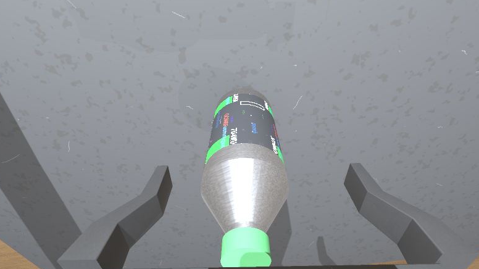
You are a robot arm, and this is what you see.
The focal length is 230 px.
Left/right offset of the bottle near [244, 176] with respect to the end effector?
Left: 0.3 inches
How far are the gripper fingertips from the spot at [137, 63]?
7.8 inches
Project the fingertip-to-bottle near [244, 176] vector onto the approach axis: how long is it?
0.8 inches
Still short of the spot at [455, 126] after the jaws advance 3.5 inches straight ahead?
Yes
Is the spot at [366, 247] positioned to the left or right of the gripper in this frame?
Right
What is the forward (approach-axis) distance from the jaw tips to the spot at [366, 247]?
6.3 inches
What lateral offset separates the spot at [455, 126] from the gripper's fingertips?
Right: 10.4 inches
